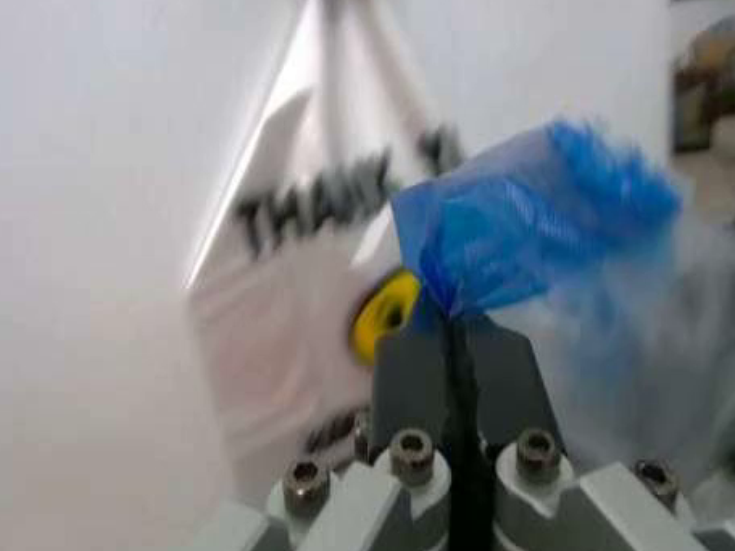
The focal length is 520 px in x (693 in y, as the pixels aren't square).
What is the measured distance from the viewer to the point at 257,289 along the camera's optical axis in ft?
1.285

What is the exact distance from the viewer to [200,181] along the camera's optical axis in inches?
14.79

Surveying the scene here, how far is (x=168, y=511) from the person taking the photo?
383 mm

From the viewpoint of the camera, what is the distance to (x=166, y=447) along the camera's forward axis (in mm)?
378

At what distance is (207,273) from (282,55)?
0.131 metres

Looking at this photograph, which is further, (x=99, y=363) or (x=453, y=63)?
(x=453, y=63)

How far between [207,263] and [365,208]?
12.1cm

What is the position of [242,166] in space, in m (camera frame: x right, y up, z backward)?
(-0.088, 0.058, -0.382)

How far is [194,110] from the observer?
14.55 inches

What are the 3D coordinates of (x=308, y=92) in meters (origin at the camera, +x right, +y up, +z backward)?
(-0.042, 0.100, -0.392)

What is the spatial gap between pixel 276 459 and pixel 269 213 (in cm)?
14.5

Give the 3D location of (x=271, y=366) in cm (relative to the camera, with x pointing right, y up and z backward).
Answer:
(-7.3, -5.2, -40.2)

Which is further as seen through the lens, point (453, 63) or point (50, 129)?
point (453, 63)

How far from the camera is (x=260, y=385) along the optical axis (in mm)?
401

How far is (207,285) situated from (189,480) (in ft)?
0.362

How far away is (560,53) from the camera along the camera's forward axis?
565 millimetres

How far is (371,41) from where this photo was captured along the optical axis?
41.9cm

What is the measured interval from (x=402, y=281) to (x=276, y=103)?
0.138 metres

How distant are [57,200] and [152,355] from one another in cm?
9.4

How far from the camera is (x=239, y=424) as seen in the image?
39.9 cm
